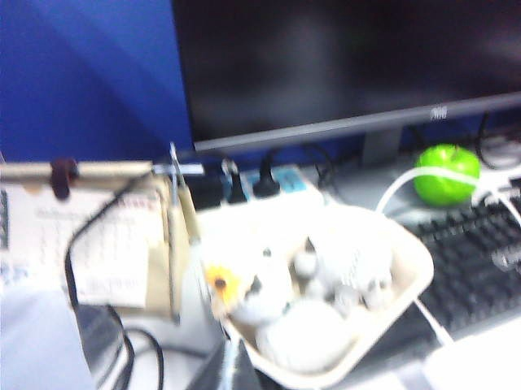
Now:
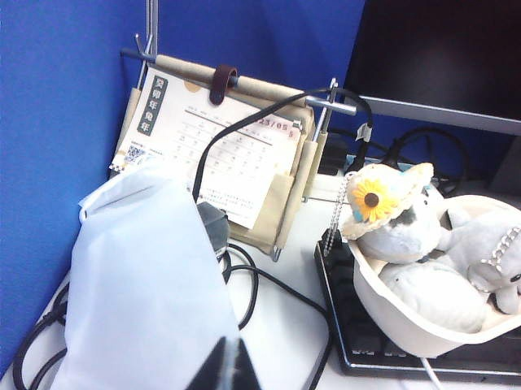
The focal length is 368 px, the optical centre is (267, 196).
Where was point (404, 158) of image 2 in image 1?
[283, 160]
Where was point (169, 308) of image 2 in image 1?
out of view
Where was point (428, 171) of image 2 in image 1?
[262, 239]
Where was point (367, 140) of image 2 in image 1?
[235, 170]
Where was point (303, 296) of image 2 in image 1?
[208, 354]
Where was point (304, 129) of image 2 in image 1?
[163, 197]
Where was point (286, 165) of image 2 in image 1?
[157, 236]
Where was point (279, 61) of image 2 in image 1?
[130, 111]
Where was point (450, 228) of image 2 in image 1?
[314, 252]
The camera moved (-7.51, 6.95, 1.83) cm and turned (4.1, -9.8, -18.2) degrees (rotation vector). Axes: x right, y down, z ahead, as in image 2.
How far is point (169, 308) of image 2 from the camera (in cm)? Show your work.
In image 1: out of view, so can't triangulate
Estimated depth ≈ 21.5 cm
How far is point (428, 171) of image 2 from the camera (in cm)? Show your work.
In image 1: (262, 239)
Lens distortion: small
Without the rotation = (262, 239) rotated by (-4.1, 9.8, 18.2) degrees = (307, 272)
Parallax in x = 307 - 428 = -121 px
Pixels from centre = 307 - 267 = 40 px
Depth = (focal length * move right - pixels from centre * move ahead) / parallax = (368 * (-7.51) - 40 * 1.83) / (-121) = (-2763.68 - 73.2) / (-121) = -2836.88 / (-121) = 23.4 cm
